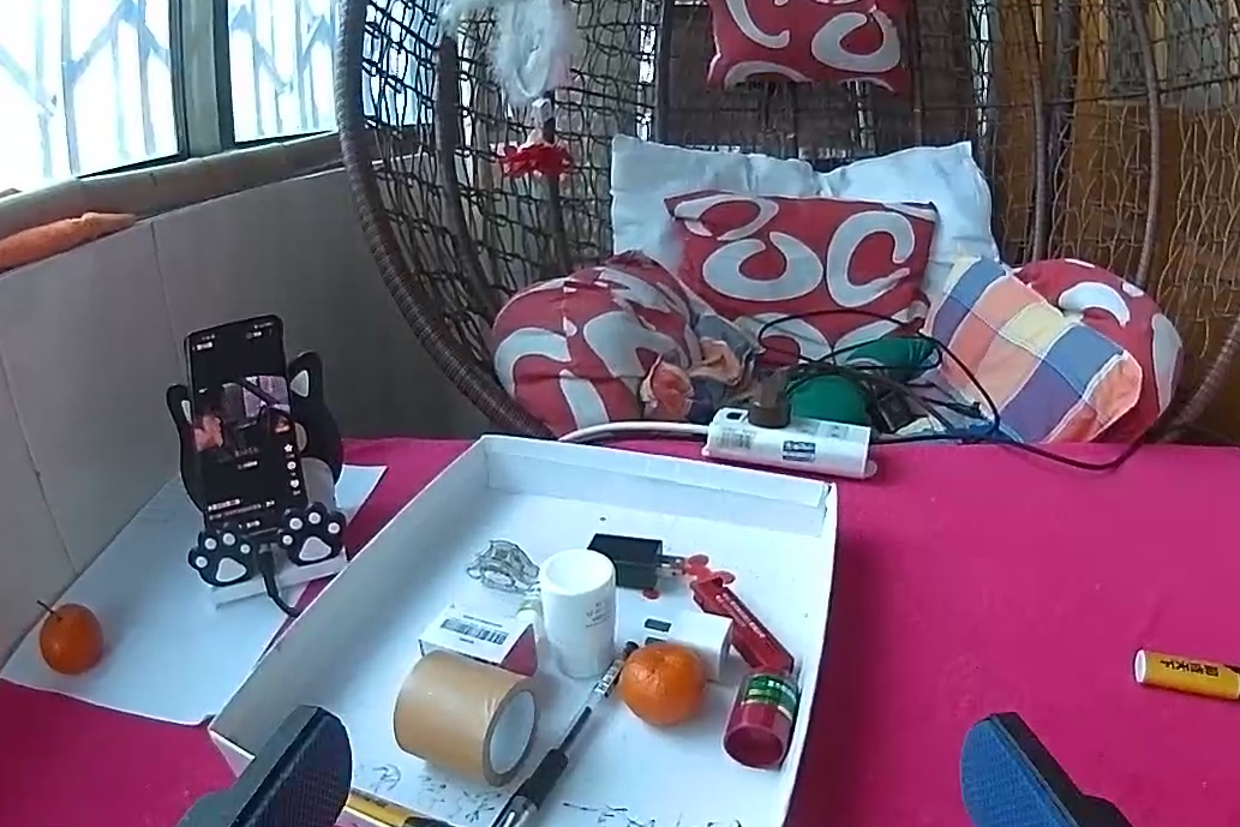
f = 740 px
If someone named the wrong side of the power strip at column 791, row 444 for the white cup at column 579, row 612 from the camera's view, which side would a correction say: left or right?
Left.
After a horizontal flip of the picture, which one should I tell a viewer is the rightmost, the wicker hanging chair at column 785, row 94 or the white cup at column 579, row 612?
The white cup.
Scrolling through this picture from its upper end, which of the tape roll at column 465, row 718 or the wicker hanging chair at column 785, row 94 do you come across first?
The wicker hanging chair.
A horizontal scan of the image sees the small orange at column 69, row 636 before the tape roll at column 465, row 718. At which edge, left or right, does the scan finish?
Right.
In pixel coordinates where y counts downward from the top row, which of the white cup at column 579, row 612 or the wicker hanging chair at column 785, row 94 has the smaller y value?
The wicker hanging chair.
